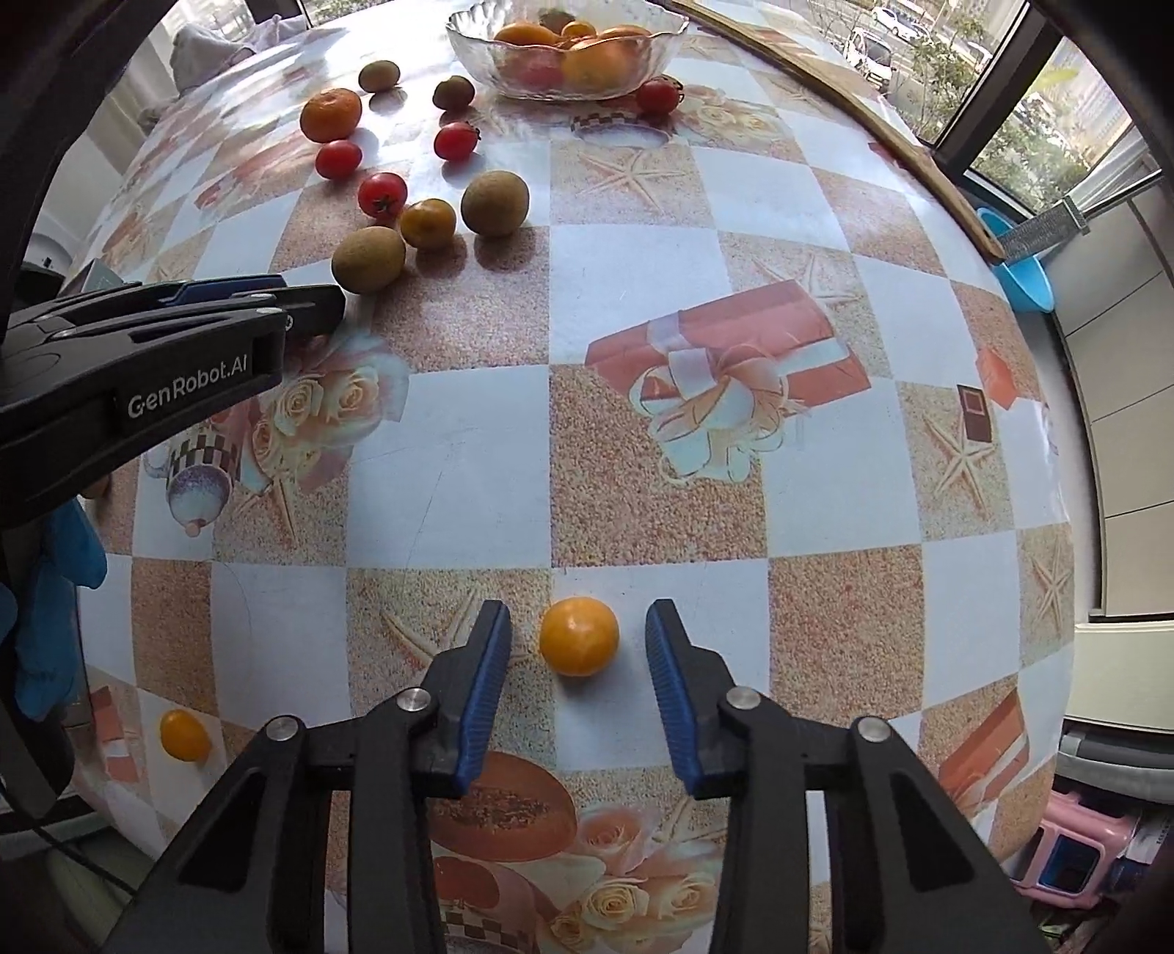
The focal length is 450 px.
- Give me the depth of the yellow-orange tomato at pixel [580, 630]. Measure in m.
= 0.111
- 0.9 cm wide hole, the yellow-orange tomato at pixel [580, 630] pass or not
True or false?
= false
